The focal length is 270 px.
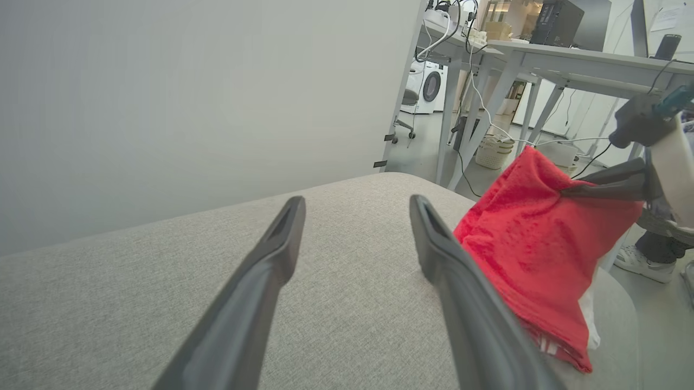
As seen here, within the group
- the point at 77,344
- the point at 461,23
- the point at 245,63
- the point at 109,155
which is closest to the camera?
the point at 77,344

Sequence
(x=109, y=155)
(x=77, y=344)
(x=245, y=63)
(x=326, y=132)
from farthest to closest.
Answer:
(x=326, y=132), (x=245, y=63), (x=109, y=155), (x=77, y=344)

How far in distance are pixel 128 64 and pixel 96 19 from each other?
6.7 centimetres

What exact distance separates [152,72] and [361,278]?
1.519 ft

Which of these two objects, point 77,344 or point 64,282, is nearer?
point 77,344

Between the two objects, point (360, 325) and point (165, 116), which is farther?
point (165, 116)

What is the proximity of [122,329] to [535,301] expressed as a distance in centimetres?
37.3

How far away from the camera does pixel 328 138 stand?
719 mm

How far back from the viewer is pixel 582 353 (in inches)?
9.18

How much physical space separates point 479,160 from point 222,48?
209.1 centimetres

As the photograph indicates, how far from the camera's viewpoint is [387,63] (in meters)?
0.74

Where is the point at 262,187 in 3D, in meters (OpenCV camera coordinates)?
(-0.207, 0.003, 0.650)

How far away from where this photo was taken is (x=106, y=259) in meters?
0.26

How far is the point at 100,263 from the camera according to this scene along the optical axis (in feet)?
0.81

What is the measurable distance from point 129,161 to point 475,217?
0.57 meters

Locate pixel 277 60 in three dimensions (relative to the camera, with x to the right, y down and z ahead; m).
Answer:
(-0.143, -0.260, 0.544)

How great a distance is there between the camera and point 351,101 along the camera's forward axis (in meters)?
0.71

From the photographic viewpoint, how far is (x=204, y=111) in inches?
19.65

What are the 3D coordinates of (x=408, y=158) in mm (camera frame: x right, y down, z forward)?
(475, -210, 2018)

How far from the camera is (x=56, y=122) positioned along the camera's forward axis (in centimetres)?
37.6

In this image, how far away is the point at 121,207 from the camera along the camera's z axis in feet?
1.56

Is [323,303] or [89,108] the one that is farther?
[89,108]

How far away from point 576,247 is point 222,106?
593mm
